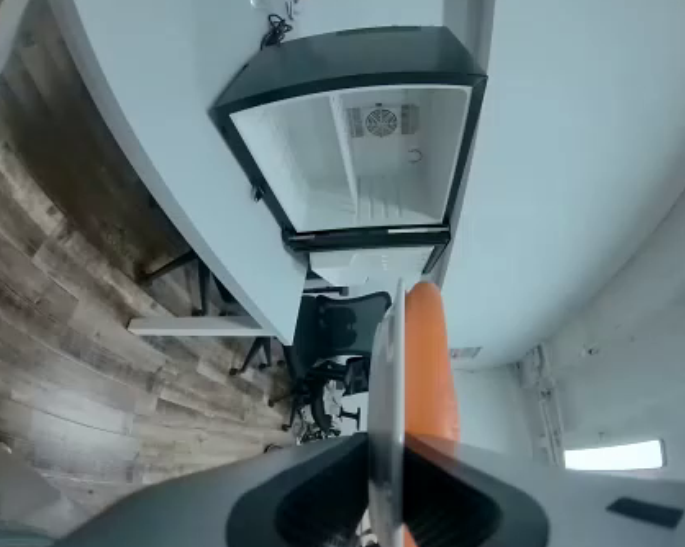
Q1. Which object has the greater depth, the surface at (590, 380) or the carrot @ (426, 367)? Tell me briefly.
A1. The surface at (590, 380) is deeper.

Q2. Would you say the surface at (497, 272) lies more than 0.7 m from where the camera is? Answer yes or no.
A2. Yes.

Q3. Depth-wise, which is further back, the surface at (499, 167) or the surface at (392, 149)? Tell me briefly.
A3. The surface at (499, 167) is deeper.

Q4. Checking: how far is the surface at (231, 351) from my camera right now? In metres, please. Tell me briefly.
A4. Approximately 1.63 m.

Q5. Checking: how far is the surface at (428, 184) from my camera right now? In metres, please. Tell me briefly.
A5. Roughly 0.72 m from the viewpoint.

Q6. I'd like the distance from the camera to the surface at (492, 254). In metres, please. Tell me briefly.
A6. The surface at (492, 254) sits about 1.48 m away.

